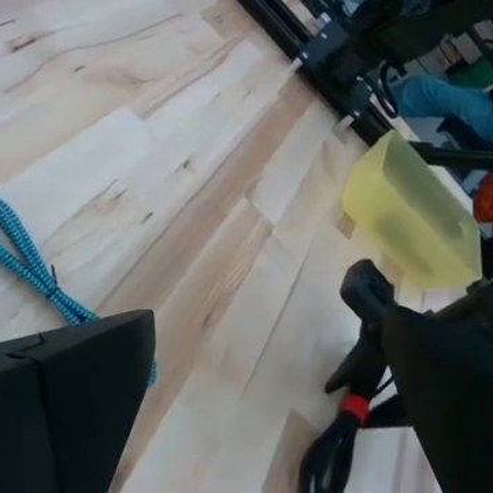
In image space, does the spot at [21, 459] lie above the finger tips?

Nope

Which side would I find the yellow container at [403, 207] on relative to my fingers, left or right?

Right

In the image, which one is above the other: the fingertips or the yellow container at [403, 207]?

The yellow container at [403, 207]

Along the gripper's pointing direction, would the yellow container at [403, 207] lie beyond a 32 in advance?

Nope

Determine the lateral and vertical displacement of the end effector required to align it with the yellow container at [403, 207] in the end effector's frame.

Right 7.4 in; down 2.7 in

